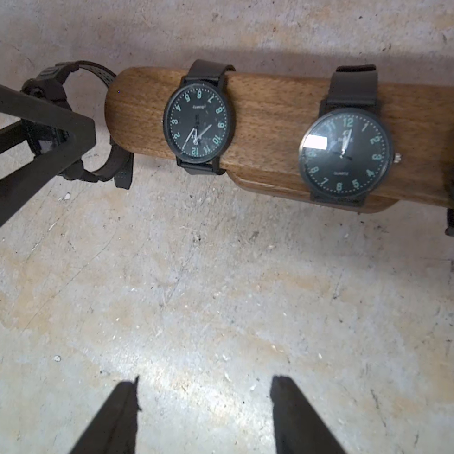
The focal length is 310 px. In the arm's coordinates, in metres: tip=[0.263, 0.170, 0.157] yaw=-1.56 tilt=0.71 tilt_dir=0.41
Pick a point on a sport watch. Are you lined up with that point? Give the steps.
Sport watch: pixel (347, 150)
Going straight down, the gripper lands at: (264, 338)
Gap right in the picture ≈ 0.051 m
Gap up in the picture ≈ 0.090 m
Picture right, in the arm's axes = (cos(yaw), sin(yaw)) = (cos(-1.56), sin(-1.56)) = (0.011, -1.000)
Picture up, in the arm's axes = (-sin(yaw), cos(yaw)) = (1.000, 0.011)
Move = gap right * picture right + gap up * picture up = 0.051 * (0.011, -1.000) + 0.090 * (1.000, 0.011) = (0.091, -0.050) m
New position = tip + move = (0.263, 0.170) + (0.091, -0.050) = (0.354, 0.120) m
Distance to move = sqrt(0.091^2 + (-0.050)^2) = 0.104 m
Lined up (within 0.02 m)? 0.104 >= 0.02, so no
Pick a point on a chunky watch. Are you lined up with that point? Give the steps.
Chunky watch: pixel (199, 115)
Going straight down, the gripper lands at: (264, 338)
Gap right in the picture ≈ -0.020 m
Gap up in the picture ≈ 0.119 m
Picture right, in the arm's axes = (cos(yaw), sin(yaw)) = (cos(-1.56), sin(-1.56)) = (0.011, -1.000)
Picture up, in the arm's axes = (-sin(yaw), cos(yaw)) = (1.000, 0.011)
Move = gap right * picture right + gap up * picture up = -0.020 * (0.011, -1.000) + 0.119 * (1.000, 0.011) = (0.119, 0.021) m
New position = tip + move = (0.263, 0.170) + (0.119, 0.021) = (0.382, 0.191) m
Distance to move = sqrt(0.119^2 + 0.021^2) = 0.121 m
Lined up (within 0.02 m)? 0.121 >= 0.02, so no
